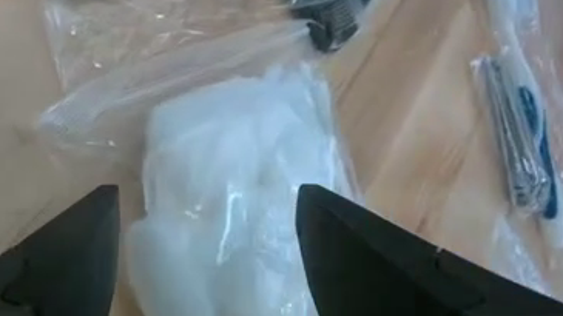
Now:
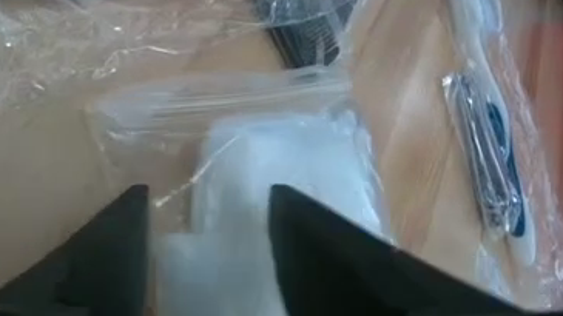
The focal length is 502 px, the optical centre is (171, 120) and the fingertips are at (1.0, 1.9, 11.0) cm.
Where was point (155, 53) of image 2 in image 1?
[191, 35]
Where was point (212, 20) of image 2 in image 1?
[240, 5]
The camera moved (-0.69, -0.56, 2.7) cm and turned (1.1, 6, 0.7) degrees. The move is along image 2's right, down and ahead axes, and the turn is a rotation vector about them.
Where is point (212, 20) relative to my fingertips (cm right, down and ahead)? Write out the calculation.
Same point in image 1: (240, 5)
Lens distortion: small
Without the rotation = (240, 5) rotated by (-1.1, -6, -0.7) degrees = (186, 16)
Parallax in x = 186 - 212 = -26 px
Pixels from centre = 186 - 171 = 15 px
Depth = (focal length * move right - pixels from centre * move ahead) / parallax = (502 * (-0.69) - 15 * 2.7) / (-26) = (-346.38 - 40.5) / (-26) = -386.88 / (-26) = 14.9 cm
Right of the camera = (x - centre x) * depth / focal length = (212 - 171) * 14.9 / 502 = 1.2 cm
Down from the camera = (y - centre y) * depth / focal length = (20 - 120) * 14.9 / 502 = -3.0 cm
Offset = (right, down, depth) - fingertips = (1.2, -3.0, 14.9) - (1.0, 1.9, 11.0) = (0.2, -4.9, 3.9) cm
Between the fingers? no
